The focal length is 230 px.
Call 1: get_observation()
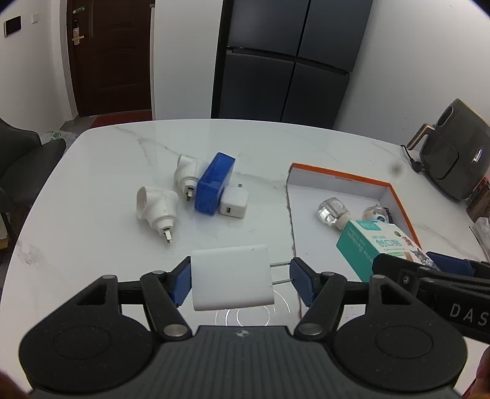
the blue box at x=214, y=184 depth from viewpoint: 31.6 centimetres
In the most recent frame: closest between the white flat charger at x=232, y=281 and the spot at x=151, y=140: The white flat charger at x=232, y=281
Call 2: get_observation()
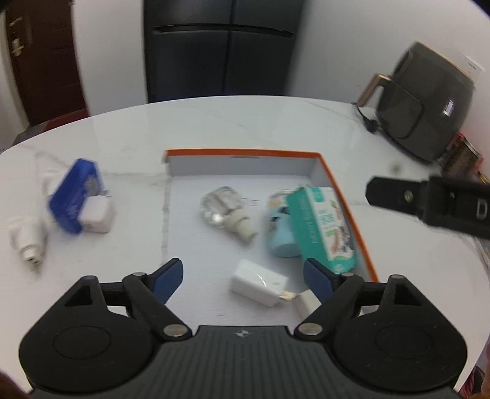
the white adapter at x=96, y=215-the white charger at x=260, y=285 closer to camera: The white charger
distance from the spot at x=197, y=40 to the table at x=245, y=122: 87.9 centimetres
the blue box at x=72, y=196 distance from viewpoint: 22.0 centimetres
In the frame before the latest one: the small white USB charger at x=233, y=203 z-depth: 33.8 centimetres
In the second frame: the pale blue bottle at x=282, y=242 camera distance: 24.2 centimetres
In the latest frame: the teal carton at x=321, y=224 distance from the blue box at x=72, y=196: 28.6 centimetres
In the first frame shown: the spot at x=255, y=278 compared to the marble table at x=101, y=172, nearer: The spot at x=255, y=278
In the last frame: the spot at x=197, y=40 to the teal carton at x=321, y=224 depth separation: 70.8 centimetres
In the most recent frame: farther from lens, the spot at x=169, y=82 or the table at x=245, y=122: The spot at x=169, y=82
